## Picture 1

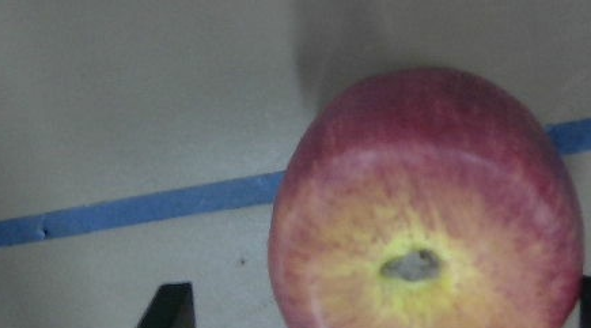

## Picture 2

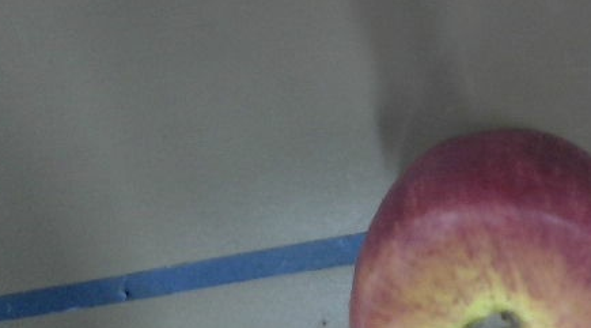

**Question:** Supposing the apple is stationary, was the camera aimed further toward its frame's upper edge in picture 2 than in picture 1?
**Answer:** yes

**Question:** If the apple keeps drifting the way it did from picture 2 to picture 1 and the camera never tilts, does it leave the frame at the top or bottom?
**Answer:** top

